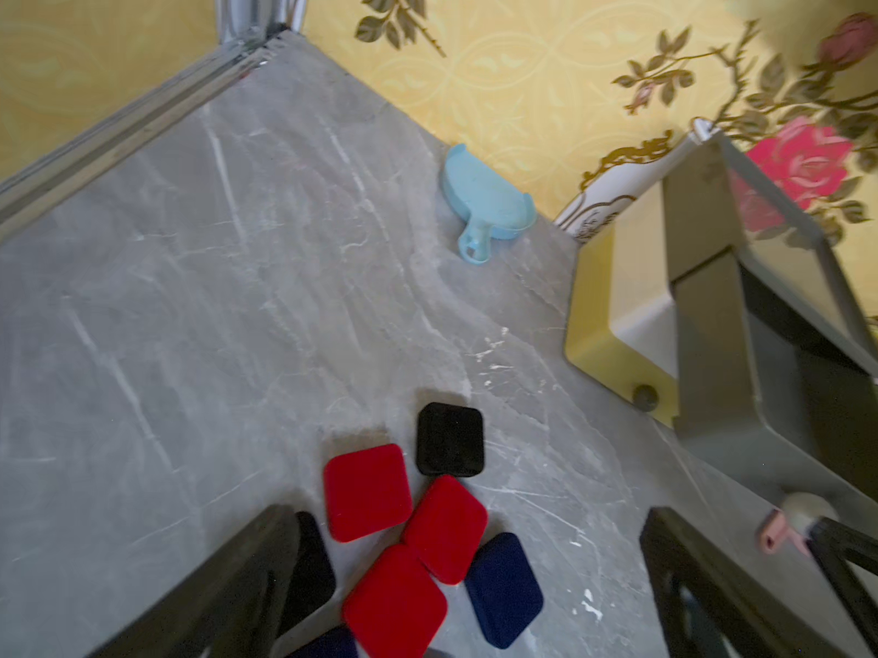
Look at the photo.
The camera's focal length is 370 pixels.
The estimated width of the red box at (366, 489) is 6 cm.
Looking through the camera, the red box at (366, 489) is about 27 cm away.
